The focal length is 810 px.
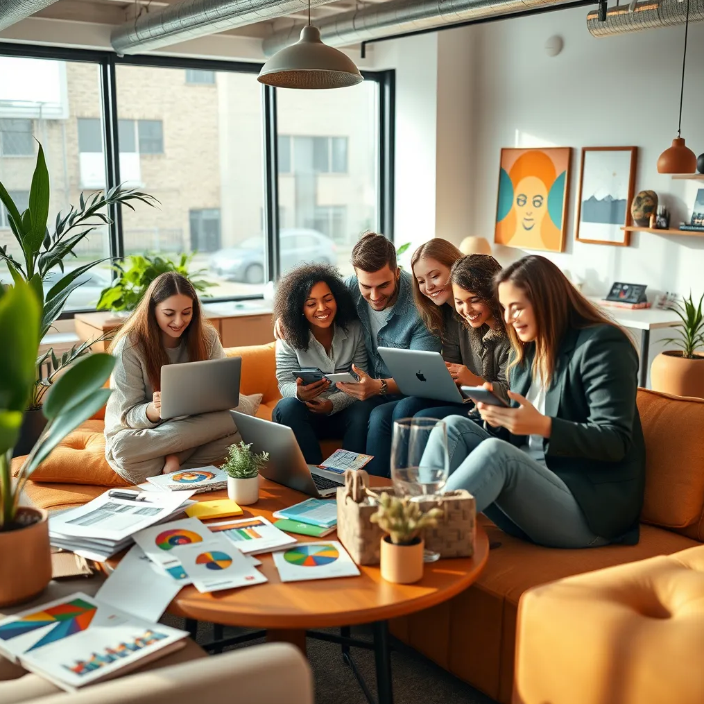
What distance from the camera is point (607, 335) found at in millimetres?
2288

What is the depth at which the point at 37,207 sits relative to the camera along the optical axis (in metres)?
3.25

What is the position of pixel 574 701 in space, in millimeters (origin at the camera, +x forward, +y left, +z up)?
(1723, -475, -746)

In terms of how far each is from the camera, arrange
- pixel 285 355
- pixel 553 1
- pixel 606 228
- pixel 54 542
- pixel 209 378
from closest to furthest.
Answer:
pixel 54 542, pixel 209 378, pixel 285 355, pixel 553 1, pixel 606 228

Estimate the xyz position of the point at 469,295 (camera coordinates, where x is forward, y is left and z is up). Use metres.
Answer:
(2.83, -0.41, 0.20)

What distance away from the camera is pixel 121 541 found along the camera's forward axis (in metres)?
1.97

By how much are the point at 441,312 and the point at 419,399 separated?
368mm

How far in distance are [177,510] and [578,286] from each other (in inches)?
179

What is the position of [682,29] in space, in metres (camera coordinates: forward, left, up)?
(5.17, -2.11, 2.06)

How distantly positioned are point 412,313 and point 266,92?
3923mm

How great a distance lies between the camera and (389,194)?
7.21 m

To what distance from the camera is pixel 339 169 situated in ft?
23.4

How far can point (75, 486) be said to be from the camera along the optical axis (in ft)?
9.67

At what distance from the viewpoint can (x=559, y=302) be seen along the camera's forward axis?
238cm

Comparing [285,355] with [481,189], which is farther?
[481,189]

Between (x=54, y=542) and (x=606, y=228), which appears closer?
(x=54, y=542)

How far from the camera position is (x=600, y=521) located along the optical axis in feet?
7.49

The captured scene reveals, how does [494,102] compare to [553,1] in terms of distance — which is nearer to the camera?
[553,1]

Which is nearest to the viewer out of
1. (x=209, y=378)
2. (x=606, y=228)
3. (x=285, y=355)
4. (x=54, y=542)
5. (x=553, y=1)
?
(x=54, y=542)

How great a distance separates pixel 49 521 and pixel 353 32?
177 inches

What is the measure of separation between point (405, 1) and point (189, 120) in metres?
2.07

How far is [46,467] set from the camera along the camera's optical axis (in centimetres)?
292

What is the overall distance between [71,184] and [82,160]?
19 centimetres
